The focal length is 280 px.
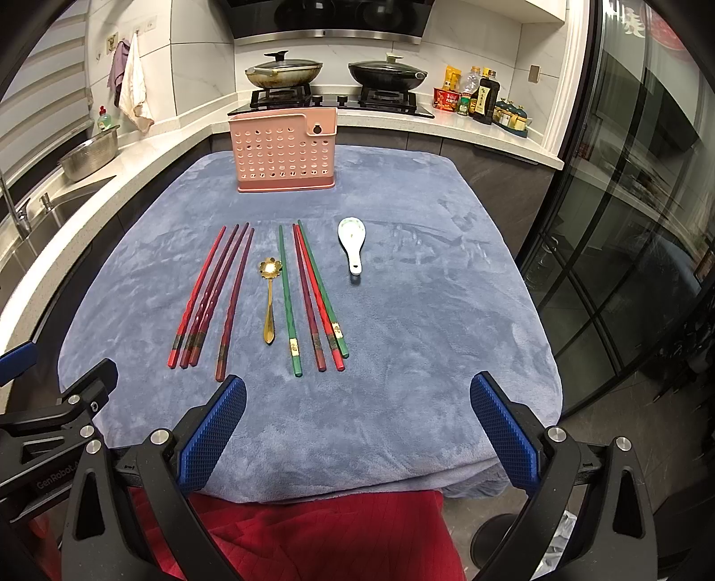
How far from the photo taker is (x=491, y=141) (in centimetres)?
76.8

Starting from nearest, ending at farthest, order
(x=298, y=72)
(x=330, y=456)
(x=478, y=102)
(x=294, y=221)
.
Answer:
(x=330, y=456), (x=294, y=221), (x=298, y=72), (x=478, y=102)

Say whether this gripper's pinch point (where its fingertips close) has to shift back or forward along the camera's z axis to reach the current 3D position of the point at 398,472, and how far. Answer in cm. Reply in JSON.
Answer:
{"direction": "forward", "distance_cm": 7.4}

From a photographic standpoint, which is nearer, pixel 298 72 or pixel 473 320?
pixel 473 320

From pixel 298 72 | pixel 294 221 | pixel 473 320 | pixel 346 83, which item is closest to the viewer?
pixel 473 320

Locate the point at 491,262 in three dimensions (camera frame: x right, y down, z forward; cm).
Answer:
(19.7, -5.7, 37.8)

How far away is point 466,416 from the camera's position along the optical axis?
0.753 ft

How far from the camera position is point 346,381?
0.822 ft

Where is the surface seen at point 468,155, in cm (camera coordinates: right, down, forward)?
(38.5, -51.2, 83.1)

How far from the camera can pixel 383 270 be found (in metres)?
0.348

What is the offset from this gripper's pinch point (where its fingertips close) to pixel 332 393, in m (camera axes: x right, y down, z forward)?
(-0.025, 0.048, 0.112)

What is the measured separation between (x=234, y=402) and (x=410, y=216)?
0.406 meters

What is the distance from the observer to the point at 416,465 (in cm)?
20.5

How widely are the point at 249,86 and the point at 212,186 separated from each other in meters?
1.064

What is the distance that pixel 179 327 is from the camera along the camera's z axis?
0.879 ft

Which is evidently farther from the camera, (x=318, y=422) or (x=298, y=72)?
(x=298, y=72)

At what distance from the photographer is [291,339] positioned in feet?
0.892

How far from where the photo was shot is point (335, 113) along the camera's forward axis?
41.0cm

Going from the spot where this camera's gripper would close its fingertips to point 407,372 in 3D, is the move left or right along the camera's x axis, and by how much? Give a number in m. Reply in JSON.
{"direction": "right", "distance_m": 0.045}

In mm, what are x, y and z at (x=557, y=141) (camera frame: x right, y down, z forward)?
(808, -651, 770)

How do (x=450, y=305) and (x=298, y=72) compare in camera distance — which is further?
(x=298, y=72)

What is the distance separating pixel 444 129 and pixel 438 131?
0.88 inches

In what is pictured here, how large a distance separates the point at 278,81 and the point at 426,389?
43.96 inches

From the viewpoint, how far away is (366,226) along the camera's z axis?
40.9cm

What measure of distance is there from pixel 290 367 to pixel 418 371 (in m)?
0.124

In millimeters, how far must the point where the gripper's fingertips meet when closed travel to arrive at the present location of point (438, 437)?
140

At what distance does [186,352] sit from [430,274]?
1.007 ft
